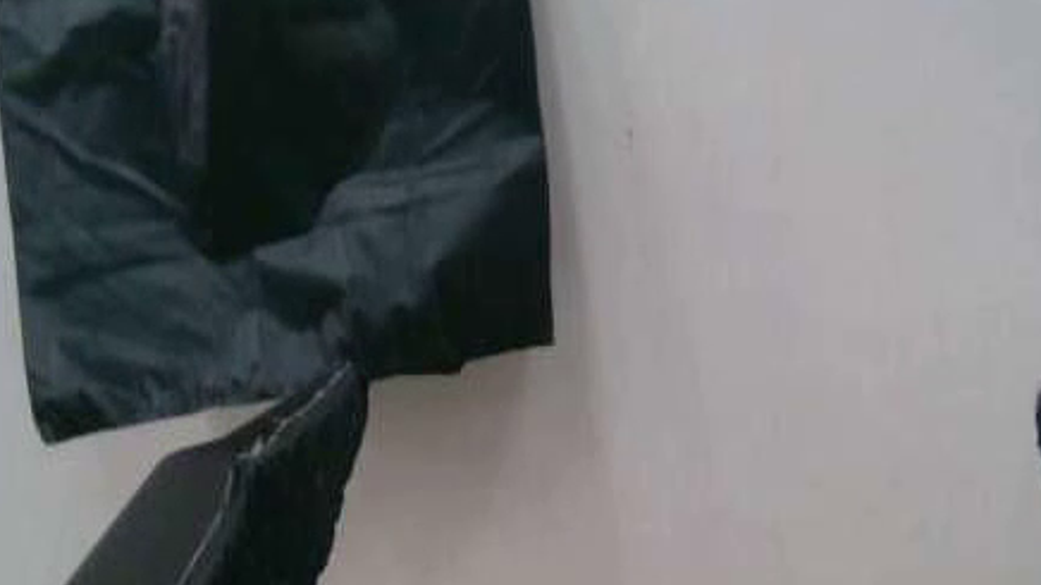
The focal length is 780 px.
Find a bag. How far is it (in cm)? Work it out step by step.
Position in the image: (270, 87)
Opposite edges: (1, 123), (533, 67)
Size in the image = sqrt((533 - 1)**2 + (123 - 67)**2) = 535 px
Actual size ~ 29.1 cm
Depth = focal length * actual size / size in the image = 780 * 29.1 / 535 = 42.4 cm
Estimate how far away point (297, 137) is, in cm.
45.6
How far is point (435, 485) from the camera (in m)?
0.608
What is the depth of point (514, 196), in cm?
47.5
